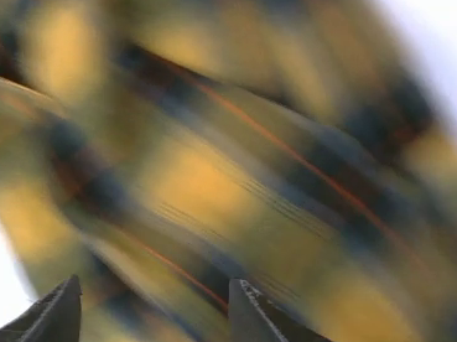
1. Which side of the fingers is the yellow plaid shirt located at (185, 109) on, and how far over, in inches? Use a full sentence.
Measured left/right from the fingertips, the yellow plaid shirt located at (185, 109) sits 0.7 in right.
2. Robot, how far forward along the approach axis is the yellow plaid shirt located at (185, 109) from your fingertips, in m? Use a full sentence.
Counting only the direction the gripper points, the yellow plaid shirt located at (185, 109) is ahead of the jaw tips by 0.156 m.
